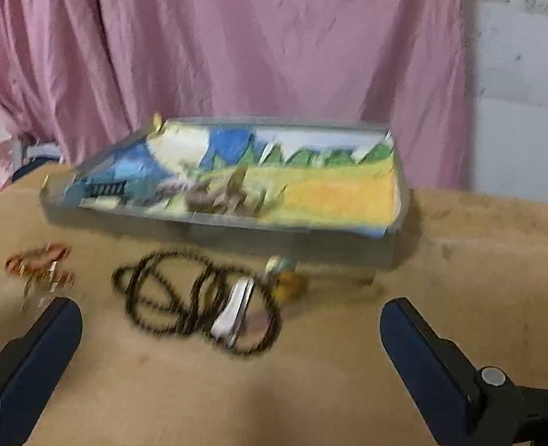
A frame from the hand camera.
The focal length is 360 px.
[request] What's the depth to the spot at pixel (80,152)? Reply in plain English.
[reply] The z-distance from the camera to the spot at pixel (80,152) is 83.9 centimeters.
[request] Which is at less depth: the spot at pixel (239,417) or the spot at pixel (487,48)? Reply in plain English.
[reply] Out of the spot at pixel (239,417) and the spot at pixel (487,48), closest to the camera is the spot at pixel (239,417).
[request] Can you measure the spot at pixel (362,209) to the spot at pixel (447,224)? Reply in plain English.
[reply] The straight-line distance between the spot at pixel (362,209) and the spot at pixel (447,224) is 8.3 centimeters.
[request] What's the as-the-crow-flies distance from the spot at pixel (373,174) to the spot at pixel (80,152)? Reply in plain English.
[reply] Between the spot at pixel (373,174) and the spot at pixel (80,152), the distance is 79.0 centimeters.
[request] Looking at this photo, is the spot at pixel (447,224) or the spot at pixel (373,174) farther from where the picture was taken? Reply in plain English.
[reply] Comparing how far the spot at pixel (447,224) and the spot at pixel (373,174) are from the camera, the farther is the spot at pixel (373,174).
